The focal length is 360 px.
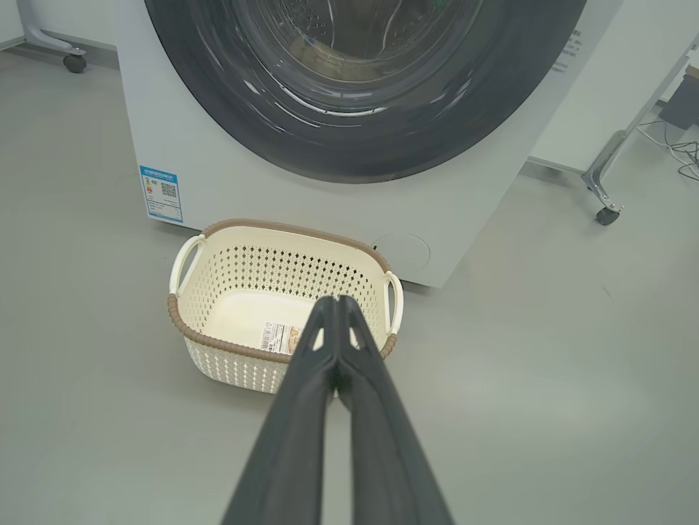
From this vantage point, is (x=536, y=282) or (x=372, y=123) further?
(x=536, y=282)

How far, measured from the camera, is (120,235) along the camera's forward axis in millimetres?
658

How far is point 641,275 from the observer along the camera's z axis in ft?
3.241

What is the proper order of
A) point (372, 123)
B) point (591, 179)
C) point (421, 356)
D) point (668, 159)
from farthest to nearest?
point (668, 159) → point (591, 179) → point (421, 356) → point (372, 123)

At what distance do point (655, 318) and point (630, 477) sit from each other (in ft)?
1.540

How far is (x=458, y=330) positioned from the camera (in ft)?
2.265

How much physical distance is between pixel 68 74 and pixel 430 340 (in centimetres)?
134.9

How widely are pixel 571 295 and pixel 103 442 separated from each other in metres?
0.937

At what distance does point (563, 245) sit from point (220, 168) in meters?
0.910

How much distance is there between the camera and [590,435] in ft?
1.975

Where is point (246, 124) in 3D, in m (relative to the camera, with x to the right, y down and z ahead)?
(-0.141, -0.188, 0.474)

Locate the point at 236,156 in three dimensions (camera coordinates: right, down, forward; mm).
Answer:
(-179, -166, 548)

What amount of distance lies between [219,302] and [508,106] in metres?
0.507

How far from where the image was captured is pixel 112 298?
565 millimetres

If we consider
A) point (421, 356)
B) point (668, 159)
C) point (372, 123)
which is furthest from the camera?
point (668, 159)

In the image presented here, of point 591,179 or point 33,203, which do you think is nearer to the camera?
point 33,203

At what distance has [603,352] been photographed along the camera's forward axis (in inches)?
29.28

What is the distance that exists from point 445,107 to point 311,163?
190 millimetres

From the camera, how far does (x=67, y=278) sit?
569 millimetres

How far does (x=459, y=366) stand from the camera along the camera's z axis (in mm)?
635

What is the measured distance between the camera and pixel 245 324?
1.903ft

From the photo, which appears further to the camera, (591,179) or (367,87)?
(591,179)

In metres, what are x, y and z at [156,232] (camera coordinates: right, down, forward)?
(-0.380, -0.058, 0.681)
